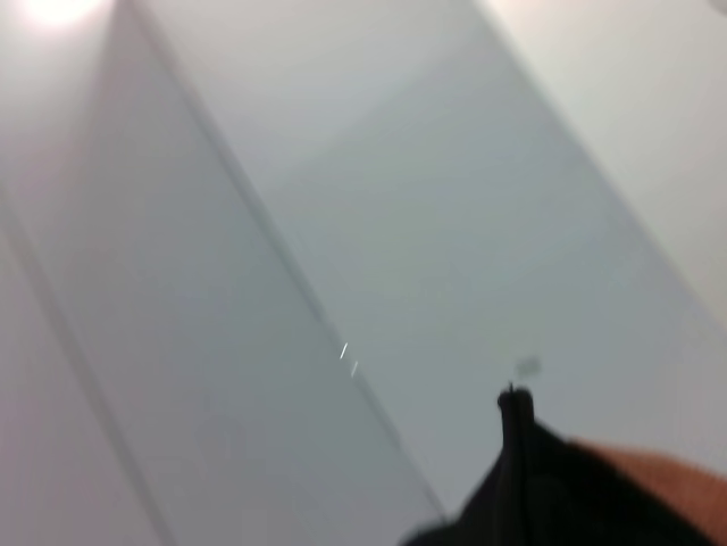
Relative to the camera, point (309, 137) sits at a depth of 914 millimeters.
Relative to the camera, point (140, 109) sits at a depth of 910 millimeters.
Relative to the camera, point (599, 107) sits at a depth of 789 millimeters.
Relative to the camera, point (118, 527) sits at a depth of 580 millimeters.
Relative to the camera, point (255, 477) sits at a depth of 688 millimeters.
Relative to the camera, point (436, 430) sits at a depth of 847 millimeters.
